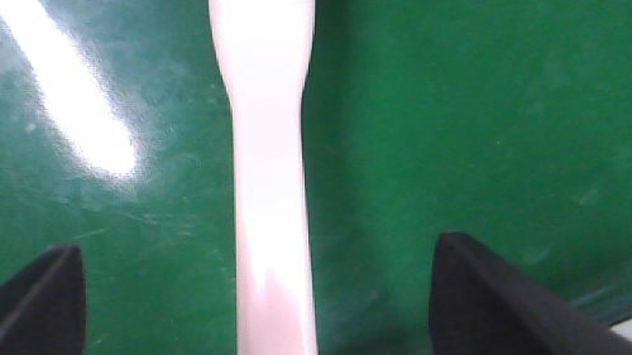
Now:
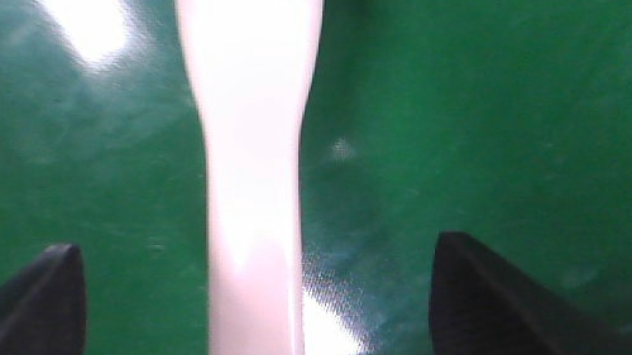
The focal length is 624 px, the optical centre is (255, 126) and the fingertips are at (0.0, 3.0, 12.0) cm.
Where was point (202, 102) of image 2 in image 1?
[230, 87]
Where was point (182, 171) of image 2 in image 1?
[207, 168]
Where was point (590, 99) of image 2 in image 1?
[528, 105]
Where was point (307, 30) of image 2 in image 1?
[302, 29]
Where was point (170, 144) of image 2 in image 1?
[198, 146]
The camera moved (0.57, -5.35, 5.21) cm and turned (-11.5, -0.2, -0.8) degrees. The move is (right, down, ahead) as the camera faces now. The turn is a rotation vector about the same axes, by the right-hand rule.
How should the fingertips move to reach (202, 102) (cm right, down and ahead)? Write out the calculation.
In image 1: (230, 87)
Lens distortion: small
With the camera's turn undone = (230, 87) rotated by (11.5, 0.2, 0.8) degrees = (233, -42)
Shift in y = -42 − 102 = -144 px
Pixels from centre = -42 − 126 = -168 px
Depth = (focal length × move down − pixels from centre × move ahead) ÷ shift = (624 × (-5.35) − (-168) × 5.21) ÷ (-144) = (-3338.4 − (-875.28)) ÷ (-144) = -2463.12 ÷ (-144) = 17.1 cm
Right of the camera = (x − centre x) × depth ÷ focal length = (202 − 255) × 17.1 ÷ 624 = -1.5 cm
Down from the camera = (y − centre y) × depth ÷ focal length = (102 − 126) × 17.1 ÷ 624 = -0.7 cm
From the fingertips = (right, down, depth) − fingertips = (-1.5, -0.7, 17.1) − (0.0, 3.0, 12.0) = (-1.5, -3.7, 5.1) cm
Is that point where the fingertips would close? no
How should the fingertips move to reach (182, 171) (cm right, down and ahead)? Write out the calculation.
In image 1: (207, 168)
Lens distortion: small
With the camera's turn undone = (207, 168) rotated by (11.5, 0.2, 0.8) degrees = (209, 42)
Shift in y = 42 − 171 = -129 px
Pixels from centre = 42 − 126 = -84 px
Depth = (focal length × move down − pixels from centre × move ahead) ÷ shift = (624 × (-5.35) − (-84) × 5.21) ÷ (-129) = (-3338.4 − (-437.64)) ÷ (-129) = -2900.76 ÷ (-129) = 22.5 cm
Right of the camera = (x − centre x) × depth ÷ focal length = (182 − 255) × 22.5 ÷ 624 = -2.6 cm
Down from the camera = (y − centre y) × depth ÷ focal length = (171 − 126) × 22.5 ÷ 624 = 1.6 cm
From the fingertips = (right, down, depth) − fingertips = (-2.6, 1.6, 22.5) − (0.0, 3.0, 12.0) = (-2.6, -1.4, 10.5) cm
Is that point where the fingertips would close? no
